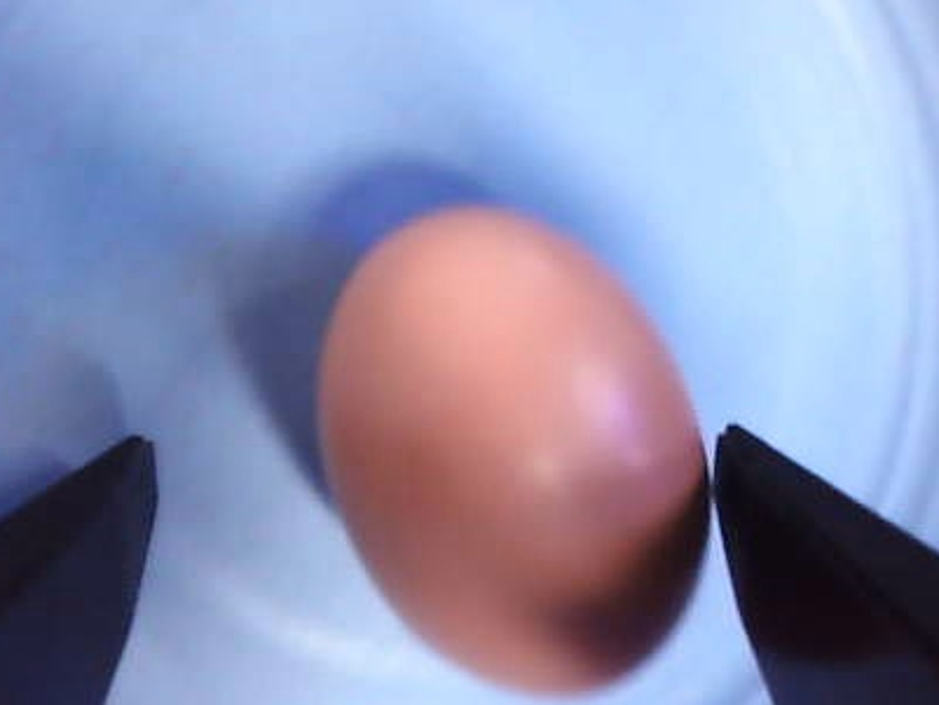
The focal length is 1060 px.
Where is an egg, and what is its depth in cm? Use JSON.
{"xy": [518, 471], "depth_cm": 11.4}
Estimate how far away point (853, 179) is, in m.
0.185
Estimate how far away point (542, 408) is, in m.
0.117
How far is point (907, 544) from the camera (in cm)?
9.6
